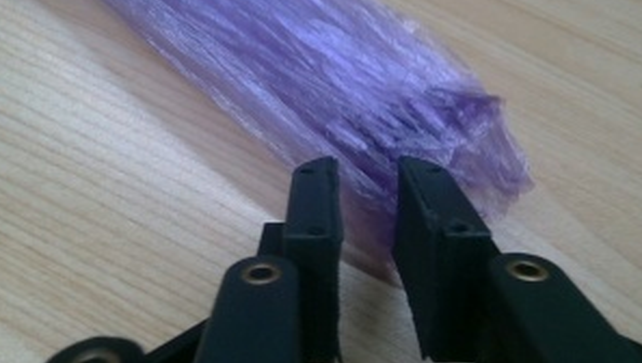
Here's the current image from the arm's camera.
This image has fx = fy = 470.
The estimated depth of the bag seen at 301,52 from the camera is 125 millimetres.
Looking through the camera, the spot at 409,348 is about 112 millimetres away.
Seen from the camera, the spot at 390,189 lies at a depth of 107 millimetres.
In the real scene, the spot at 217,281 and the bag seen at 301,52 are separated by 63 millimetres, point to point.
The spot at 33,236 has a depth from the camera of 111 millimetres.
